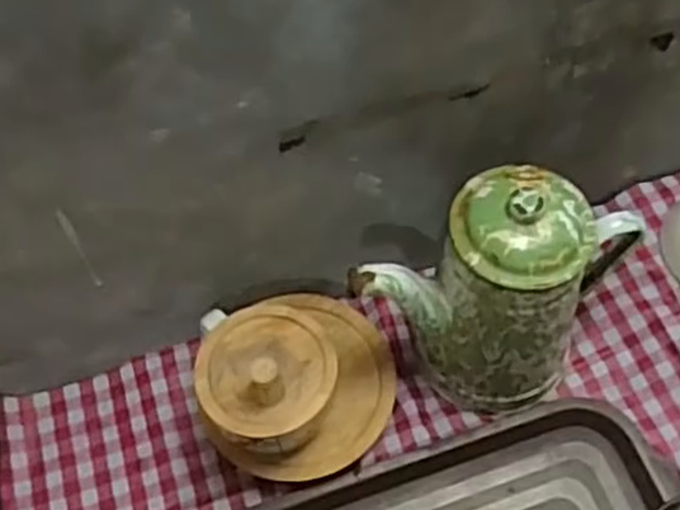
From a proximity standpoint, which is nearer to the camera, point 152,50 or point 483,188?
point 152,50

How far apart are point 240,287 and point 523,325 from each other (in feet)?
0.756

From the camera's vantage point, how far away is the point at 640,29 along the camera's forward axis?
56.7 centimetres

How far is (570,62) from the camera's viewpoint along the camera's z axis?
0.575 meters

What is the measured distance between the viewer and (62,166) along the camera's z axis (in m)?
0.501

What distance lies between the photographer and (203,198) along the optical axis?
56.6 cm

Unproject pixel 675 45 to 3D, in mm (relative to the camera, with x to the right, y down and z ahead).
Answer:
(241, -151, 594)

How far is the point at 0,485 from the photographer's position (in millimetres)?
662

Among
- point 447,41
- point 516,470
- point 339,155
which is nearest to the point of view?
point 447,41

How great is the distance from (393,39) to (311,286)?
0.260 meters

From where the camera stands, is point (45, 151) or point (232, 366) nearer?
point (45, 151)

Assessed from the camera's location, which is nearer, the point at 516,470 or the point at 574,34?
the point at 574,34

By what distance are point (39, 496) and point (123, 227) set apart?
24.4 cm

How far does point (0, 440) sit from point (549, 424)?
0.433 m

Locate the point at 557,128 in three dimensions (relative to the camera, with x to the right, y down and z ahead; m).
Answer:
(0.165, -0.096, 0.631)

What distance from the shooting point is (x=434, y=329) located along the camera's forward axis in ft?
1.991

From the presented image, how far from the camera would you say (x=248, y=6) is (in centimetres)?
44.8

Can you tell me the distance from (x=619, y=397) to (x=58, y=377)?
1.504 feet

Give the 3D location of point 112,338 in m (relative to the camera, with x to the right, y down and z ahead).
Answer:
(-0.183, 0.067, 0.687)

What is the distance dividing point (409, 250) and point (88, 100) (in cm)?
32.5

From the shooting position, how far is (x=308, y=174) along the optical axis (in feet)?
1.913

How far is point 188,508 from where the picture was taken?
65.2 cm

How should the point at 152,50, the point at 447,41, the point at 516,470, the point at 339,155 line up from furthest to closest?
the point at 516,470 → the point at 339,155 → the point at 447,41 → the point at 152,50
